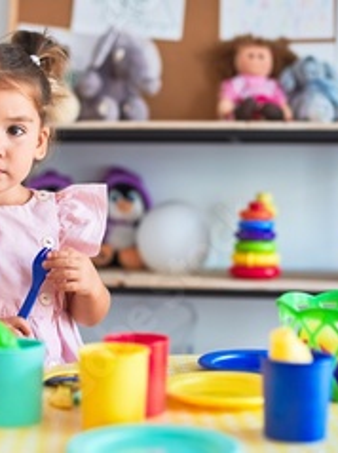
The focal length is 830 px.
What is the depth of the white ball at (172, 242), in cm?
204.5
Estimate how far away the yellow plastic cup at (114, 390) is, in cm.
65.8
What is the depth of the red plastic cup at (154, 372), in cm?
70.0
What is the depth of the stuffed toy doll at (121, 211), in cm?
212.9
